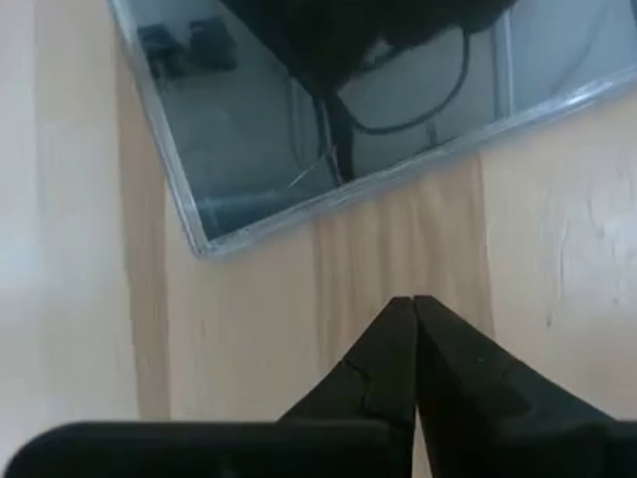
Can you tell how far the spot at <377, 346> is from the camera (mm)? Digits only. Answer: 80
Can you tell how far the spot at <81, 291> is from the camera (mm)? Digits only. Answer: 155
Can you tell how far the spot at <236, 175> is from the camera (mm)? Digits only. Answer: 144
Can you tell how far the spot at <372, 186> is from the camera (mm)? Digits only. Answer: 135
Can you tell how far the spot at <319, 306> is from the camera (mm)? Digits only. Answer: 137
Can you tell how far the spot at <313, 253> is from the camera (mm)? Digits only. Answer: 138
